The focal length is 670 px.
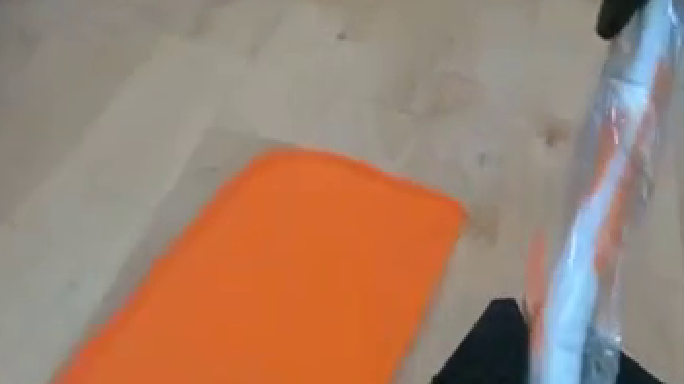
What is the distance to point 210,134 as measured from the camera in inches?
12.60

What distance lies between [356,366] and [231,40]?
19.8cm

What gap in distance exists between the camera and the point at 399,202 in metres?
0.303

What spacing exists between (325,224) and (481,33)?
0.605 feet

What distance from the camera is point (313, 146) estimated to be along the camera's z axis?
323mm

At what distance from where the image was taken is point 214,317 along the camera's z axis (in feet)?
0.837

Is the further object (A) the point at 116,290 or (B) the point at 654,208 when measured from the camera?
(B) the point at 654,208

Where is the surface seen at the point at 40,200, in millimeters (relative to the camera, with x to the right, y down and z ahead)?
(-117, 4, 286)

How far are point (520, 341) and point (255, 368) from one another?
172mm

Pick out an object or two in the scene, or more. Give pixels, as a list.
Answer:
- wrapped toothbrush [611, 192]

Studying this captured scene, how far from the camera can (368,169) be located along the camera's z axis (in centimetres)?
31.4

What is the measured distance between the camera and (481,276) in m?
0.283

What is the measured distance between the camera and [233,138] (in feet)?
1.052

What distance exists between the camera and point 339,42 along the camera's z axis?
14.93 inches

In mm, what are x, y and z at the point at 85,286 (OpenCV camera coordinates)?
(-92, 35, 262)

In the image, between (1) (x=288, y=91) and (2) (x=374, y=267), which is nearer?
(2) (x=374, y=267)

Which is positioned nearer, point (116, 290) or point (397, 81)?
point (116, 290)

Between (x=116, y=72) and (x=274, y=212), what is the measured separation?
0.112 metres
